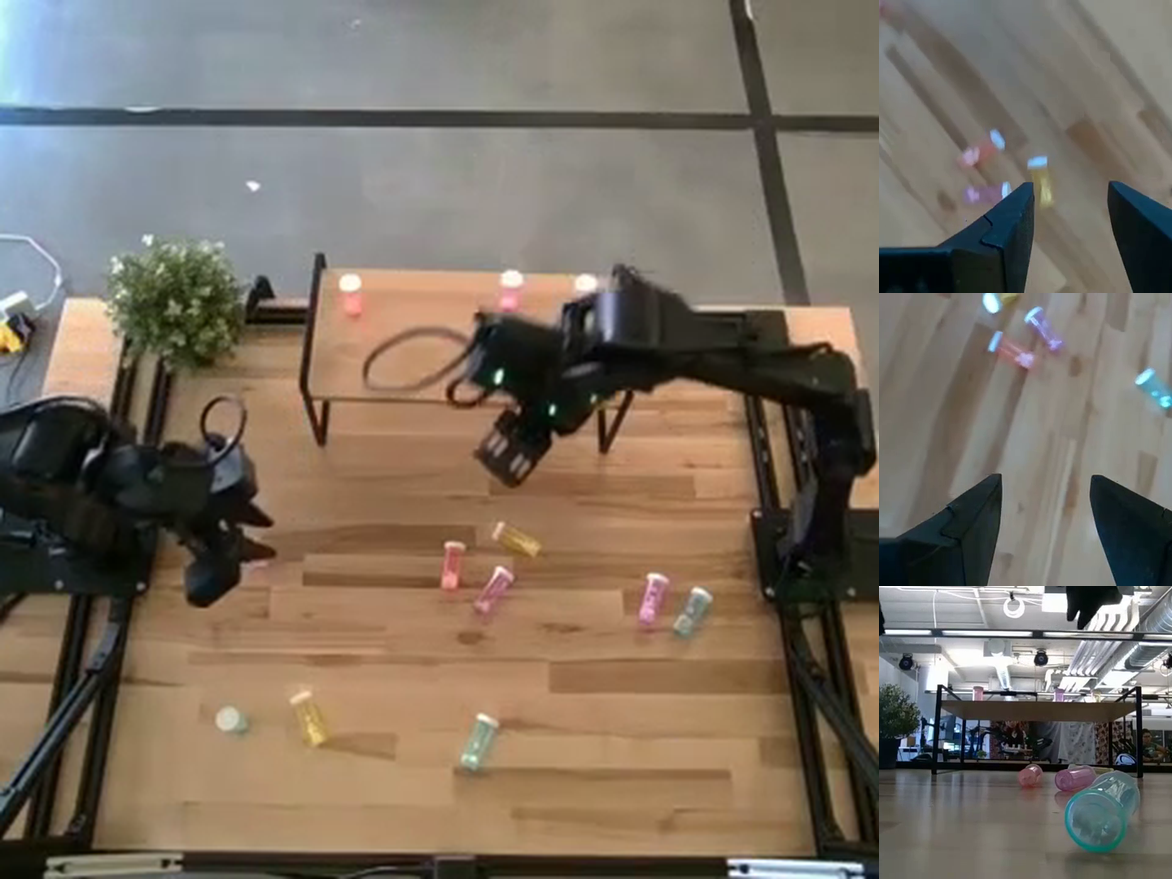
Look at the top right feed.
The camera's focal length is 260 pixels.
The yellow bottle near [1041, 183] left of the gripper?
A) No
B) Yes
B

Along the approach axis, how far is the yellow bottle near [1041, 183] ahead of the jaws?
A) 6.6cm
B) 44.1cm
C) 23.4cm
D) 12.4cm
C

